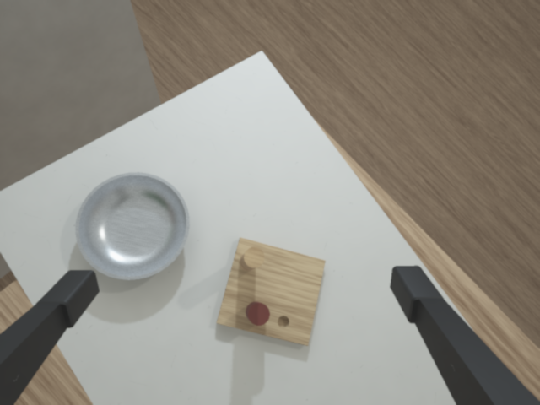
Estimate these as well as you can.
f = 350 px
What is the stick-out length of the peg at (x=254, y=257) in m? 0.066 metres
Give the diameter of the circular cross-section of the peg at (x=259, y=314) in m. 0.020 metres
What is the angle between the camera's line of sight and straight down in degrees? 16°
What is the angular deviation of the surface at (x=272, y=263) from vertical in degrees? 90°
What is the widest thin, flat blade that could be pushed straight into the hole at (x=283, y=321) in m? 0.012 metres
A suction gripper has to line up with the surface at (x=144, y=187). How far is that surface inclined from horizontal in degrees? 44°
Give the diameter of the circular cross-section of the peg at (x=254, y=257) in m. 0.017 metres
